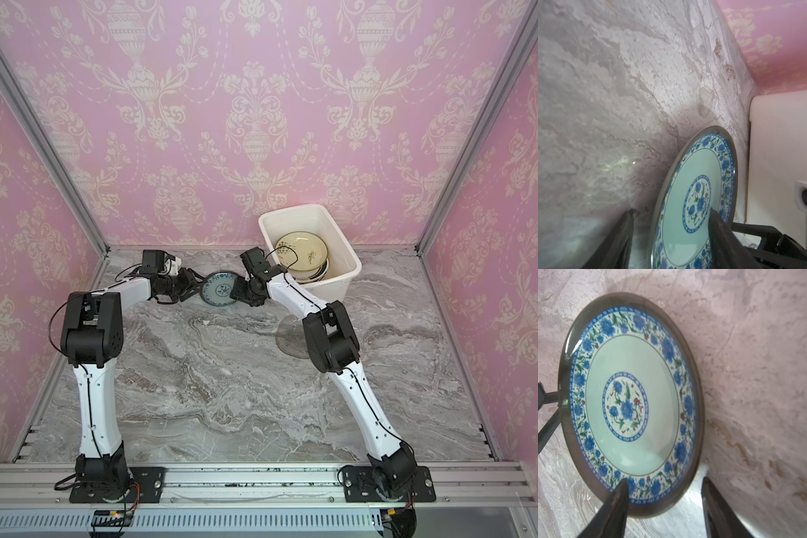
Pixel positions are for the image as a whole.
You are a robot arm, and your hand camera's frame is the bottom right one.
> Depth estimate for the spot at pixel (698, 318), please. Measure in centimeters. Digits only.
9.0
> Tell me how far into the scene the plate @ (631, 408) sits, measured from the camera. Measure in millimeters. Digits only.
120
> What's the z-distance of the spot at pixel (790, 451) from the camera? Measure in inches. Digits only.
3.0
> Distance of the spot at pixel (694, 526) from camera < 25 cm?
yes
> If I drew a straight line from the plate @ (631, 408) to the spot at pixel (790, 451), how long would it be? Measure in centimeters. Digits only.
10.1
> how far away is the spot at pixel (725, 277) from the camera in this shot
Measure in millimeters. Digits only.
81
